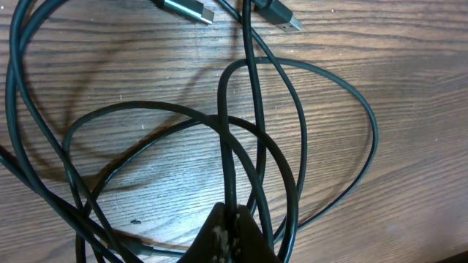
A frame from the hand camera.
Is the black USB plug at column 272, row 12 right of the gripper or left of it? right
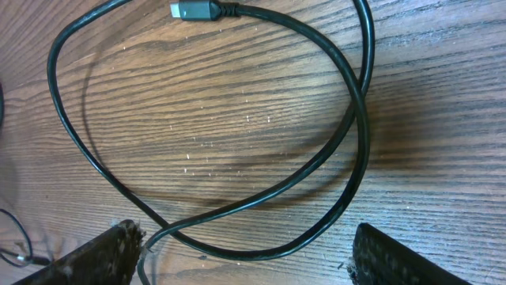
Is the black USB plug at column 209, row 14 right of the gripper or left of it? left
